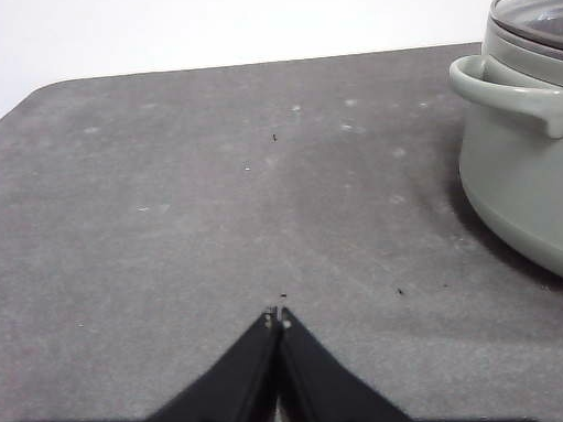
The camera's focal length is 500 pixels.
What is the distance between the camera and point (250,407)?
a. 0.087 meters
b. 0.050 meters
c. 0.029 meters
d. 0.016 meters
a
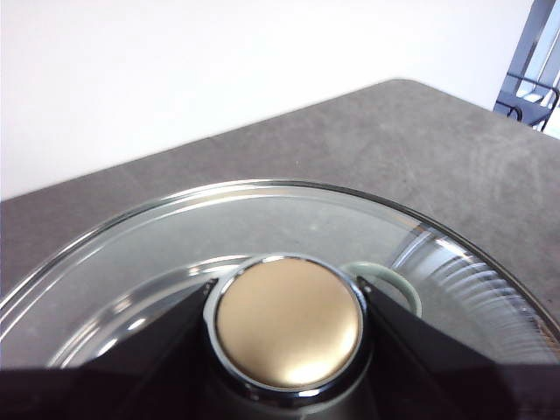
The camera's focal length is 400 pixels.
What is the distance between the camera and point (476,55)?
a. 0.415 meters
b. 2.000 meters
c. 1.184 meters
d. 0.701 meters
c
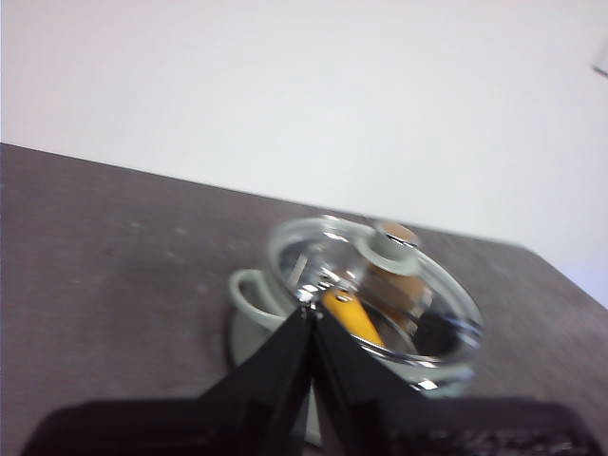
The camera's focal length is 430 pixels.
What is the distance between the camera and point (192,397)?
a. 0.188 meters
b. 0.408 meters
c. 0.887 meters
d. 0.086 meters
b
